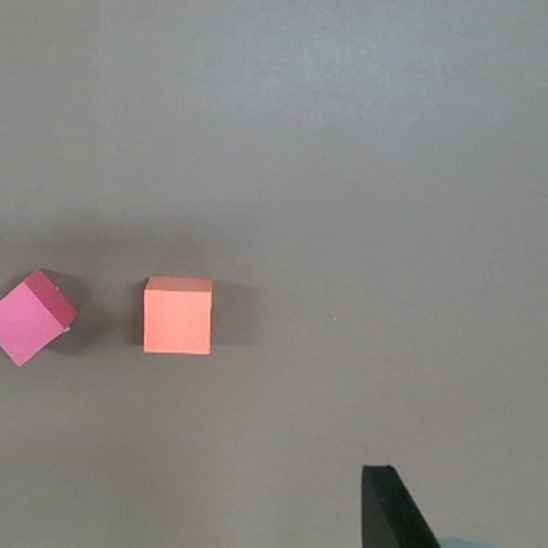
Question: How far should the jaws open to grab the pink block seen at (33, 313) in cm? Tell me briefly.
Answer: About 7.2cm, judging by the image.

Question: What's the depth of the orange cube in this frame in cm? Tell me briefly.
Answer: Roughly 58.8cm from the viewpoint.

